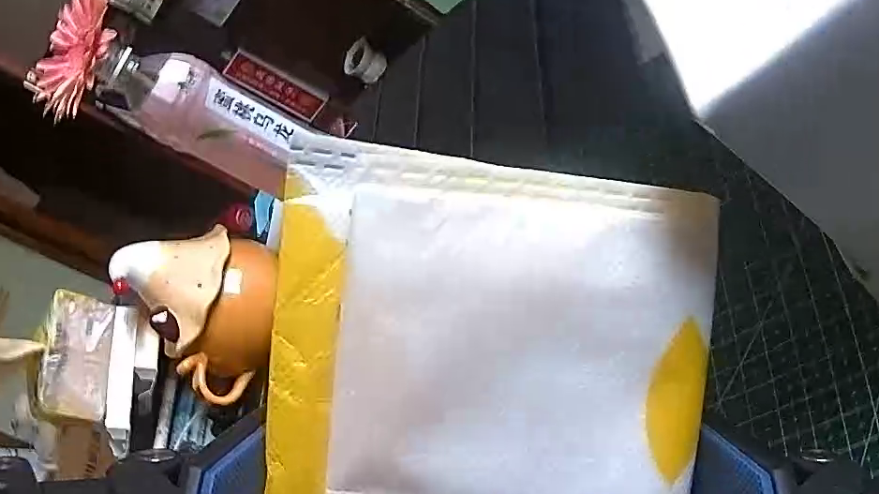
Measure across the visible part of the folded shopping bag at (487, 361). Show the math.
Actual span ≈ 7.4 cm
Edge pixels: (271, 345), (706, 378)
Span in pixels = √((706 − 271)² + (378 − 345)²) = 436 px
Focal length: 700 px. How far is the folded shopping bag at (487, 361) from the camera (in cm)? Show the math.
Distance from the camera = focal length × actual span ÷ span in pixels = 700 × 7.4 ÷ 436 = 11.9 cm
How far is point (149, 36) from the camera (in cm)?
207.3
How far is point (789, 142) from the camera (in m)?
0.110
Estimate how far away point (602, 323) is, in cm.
11.3
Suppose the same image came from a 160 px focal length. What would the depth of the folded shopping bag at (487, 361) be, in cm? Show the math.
Distance from the camera = focal length × actual span ÷ span in pixels = 160 × 7.4 ÷ 436 = 2.7 cm
